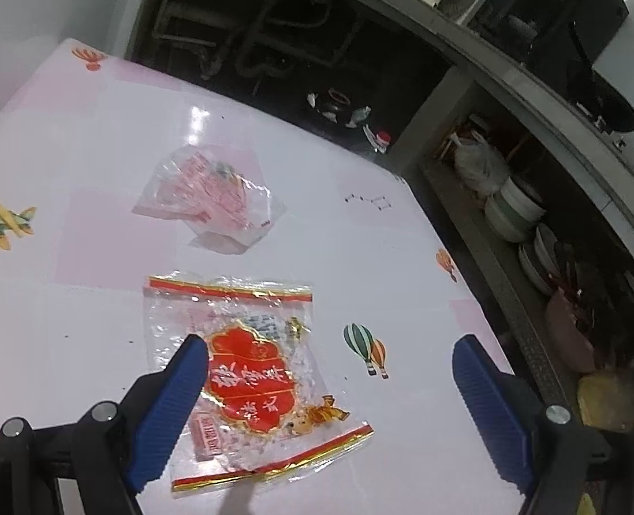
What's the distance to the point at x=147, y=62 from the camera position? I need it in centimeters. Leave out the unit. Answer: 122.2
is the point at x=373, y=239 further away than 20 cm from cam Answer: Yep.
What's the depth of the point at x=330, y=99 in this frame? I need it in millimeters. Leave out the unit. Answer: 1182
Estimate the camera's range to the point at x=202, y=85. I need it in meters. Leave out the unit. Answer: 1.327
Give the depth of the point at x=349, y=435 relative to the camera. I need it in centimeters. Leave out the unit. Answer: 21.0
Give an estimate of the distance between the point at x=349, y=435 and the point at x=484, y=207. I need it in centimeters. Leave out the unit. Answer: 95.3
